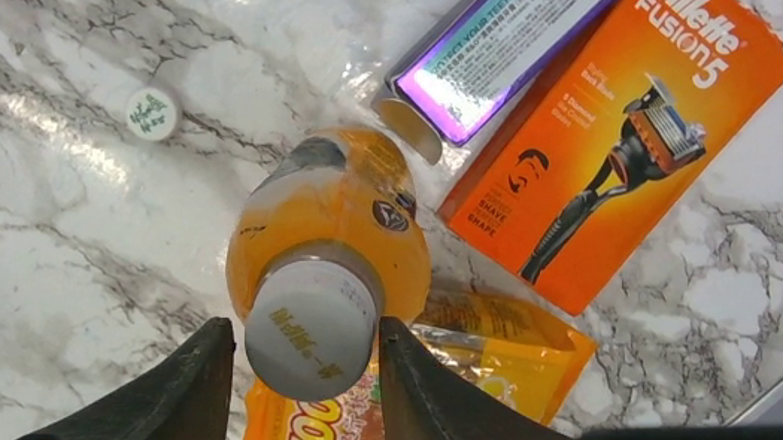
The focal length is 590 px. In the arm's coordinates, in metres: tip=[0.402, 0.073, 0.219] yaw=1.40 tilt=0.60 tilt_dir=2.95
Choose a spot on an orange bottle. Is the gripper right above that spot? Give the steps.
Orange bottle: at (333, 167)
Where the gripper would land: (305, 329)
Offset right in the image ≈ 0.009 m
Offset up in the image ≈ 0.034 m
Image right, in the arm's axes = (cos(yaw), sin(yaw)) = (cos(1.40), sin(1.40)) = (0.170, 0.985)
Image up, in the arm's axes = (-sin(yaw), cos(yaw)) = (-0.985, 0.170)
Move = offset right × image right + offset up × image up = 0.009 × (0.170, 0.985) + 0.034 × (-0.985, 0.170) = (-0.032, 0.015) m
Target = tip + move = (0.402, 0.073) + (-0.032, 0.015) = (0.370, 0.088) m
Distance to move = √((-0.032)² + 0.015²) = 0.035 m
Lined up (within 0.02 m)? 0.035 ≥ 0.02, so no
